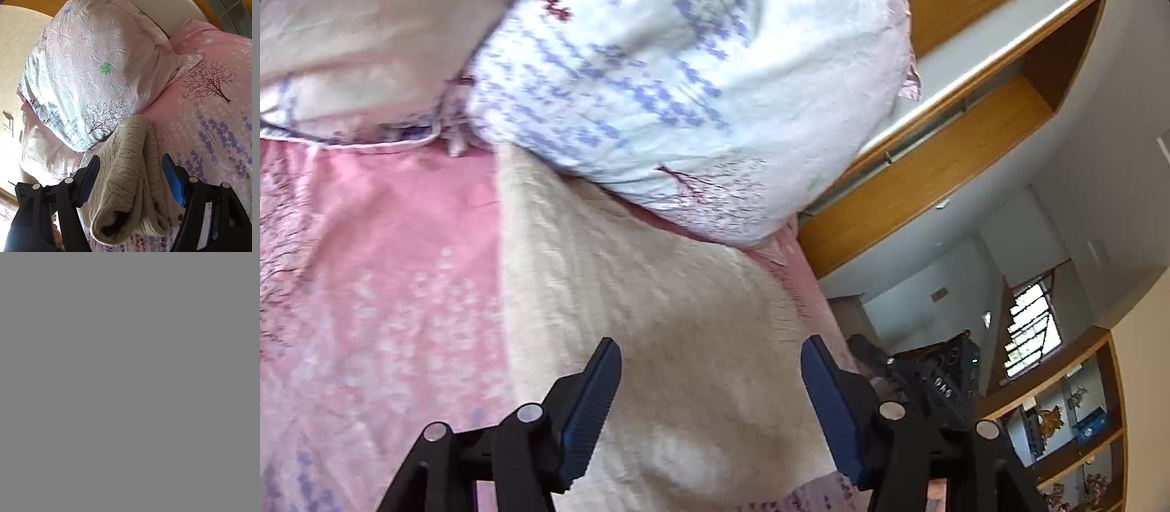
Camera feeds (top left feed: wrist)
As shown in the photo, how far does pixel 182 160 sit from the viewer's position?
0.149 meters

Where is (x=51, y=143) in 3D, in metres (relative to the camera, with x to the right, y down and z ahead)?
(-0.284, 0.064, 0.385)

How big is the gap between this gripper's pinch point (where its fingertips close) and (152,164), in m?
0.056

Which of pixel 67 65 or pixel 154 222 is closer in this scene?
pixel 154 222

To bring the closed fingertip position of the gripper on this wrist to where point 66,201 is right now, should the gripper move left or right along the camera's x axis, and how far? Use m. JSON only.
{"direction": "left", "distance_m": 0.042}

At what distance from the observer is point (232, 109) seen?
0.111 metres

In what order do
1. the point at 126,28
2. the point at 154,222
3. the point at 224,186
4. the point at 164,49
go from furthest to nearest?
the point at 164,49 > the point at 126,28 > the point at 154,222 > the point at 224,186

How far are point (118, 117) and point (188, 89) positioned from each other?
16.2 centimetres

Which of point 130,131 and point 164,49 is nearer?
point 130,131

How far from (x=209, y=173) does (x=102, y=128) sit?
25.8 centimetres

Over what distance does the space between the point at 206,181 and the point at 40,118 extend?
0.447 m

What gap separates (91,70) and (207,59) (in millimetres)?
240

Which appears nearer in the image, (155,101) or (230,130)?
(230,130)

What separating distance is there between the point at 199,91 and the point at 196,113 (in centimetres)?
4.5

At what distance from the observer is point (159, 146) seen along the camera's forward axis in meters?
0.196

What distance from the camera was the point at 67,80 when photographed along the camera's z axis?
0.231 metres

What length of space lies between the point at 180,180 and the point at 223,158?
0.081 metres

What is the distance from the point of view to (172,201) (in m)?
0.127

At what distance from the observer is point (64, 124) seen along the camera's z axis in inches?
12.56

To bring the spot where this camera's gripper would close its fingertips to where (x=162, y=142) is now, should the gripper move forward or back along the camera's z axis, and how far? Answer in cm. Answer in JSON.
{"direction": "forward", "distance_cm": 6.5}

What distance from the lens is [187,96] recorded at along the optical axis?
19.0 centimetres

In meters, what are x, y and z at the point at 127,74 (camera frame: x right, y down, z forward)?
(0.003, -0.097, 0.212)

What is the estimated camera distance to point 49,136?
0.377 m

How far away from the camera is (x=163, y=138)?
0.640ft

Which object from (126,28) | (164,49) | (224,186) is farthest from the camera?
(164,49)

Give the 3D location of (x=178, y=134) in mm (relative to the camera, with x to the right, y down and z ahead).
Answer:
(82, 13, 173)

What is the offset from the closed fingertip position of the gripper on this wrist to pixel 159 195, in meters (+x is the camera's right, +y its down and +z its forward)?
(0.037, 0.057, 0.006)
